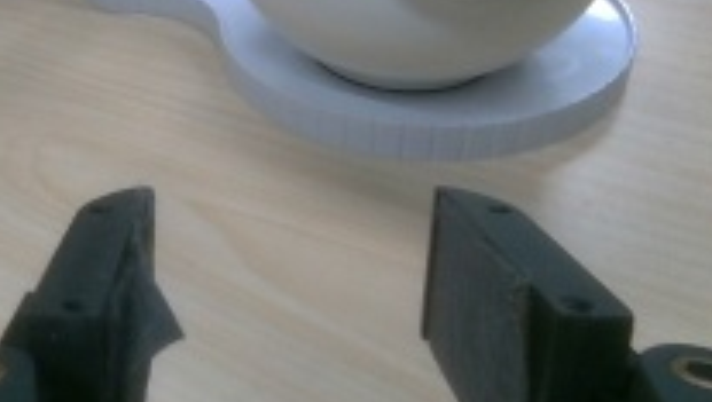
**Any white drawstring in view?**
no

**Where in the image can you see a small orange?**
I can't see the small orange here.

**Does the white bowl located at 390,25 fall at a range of less than 100 mm from the camera?**
no

**is the camera less than 92 mm away from the point at 197,269**
no

**How far away from the viewer does the point at 373,111 sit?**
267 mm

